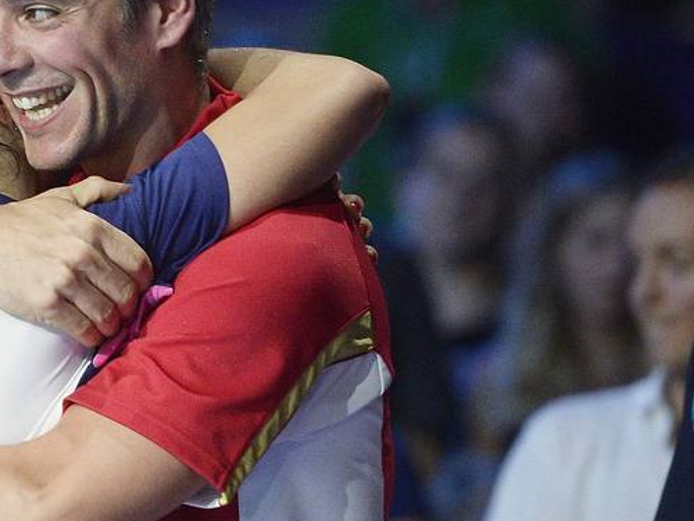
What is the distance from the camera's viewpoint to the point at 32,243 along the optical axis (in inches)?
177

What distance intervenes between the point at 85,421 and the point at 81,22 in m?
0.56

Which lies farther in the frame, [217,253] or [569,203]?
[569,203]

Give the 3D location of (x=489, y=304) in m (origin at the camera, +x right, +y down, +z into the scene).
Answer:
(0.41, 0.13, 12.87)

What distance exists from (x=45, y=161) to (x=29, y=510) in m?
0.65

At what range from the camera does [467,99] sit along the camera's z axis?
1512 centimetres

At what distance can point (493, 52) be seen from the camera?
15.2 m

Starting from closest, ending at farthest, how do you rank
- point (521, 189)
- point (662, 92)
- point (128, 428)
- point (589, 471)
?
1. point (128, 428)
2. point (589, 471)
3. point (521, 189)
4. point (662, 92)

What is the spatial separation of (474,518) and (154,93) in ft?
17.2

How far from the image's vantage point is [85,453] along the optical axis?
4.40 m

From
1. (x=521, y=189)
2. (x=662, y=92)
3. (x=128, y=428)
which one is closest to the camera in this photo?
(x=128, y=428)

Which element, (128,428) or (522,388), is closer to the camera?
(128,428)

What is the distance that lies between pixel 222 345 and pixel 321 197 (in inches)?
19.8

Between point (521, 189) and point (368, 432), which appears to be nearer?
point (368, 432)

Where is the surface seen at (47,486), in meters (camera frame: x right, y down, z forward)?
(-0.29, 0.22, 4.36)

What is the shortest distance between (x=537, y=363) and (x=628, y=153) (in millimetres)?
4062

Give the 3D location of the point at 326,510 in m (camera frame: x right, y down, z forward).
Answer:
(-0.02, 0.27, 4.84)

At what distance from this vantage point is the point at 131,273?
14.9ft

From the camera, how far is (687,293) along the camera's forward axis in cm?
805

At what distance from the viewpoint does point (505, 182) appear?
1287 cm

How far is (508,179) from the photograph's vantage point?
12.9 m

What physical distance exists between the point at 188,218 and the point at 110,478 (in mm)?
412

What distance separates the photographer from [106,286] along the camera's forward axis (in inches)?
177
